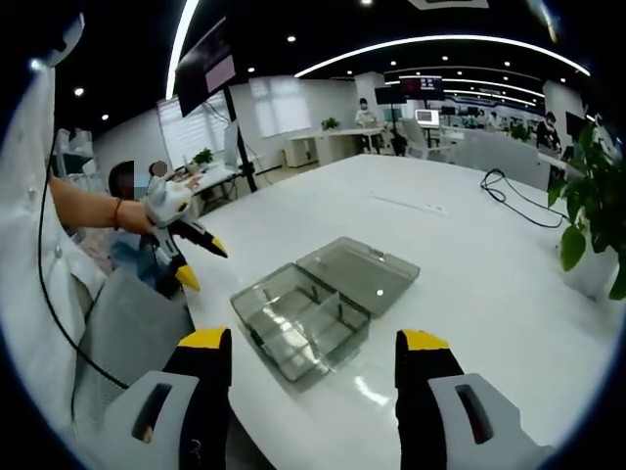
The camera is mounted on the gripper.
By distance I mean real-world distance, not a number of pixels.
The spot at (339, 135) to the spot at (401, 139), how far?
1.22 metres
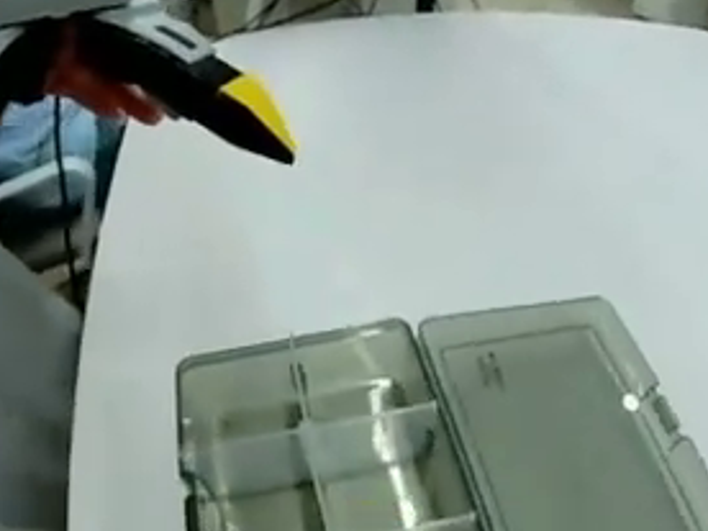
The spot at (160, 386) to the spot at (55, 450), how far?
0.08 metres
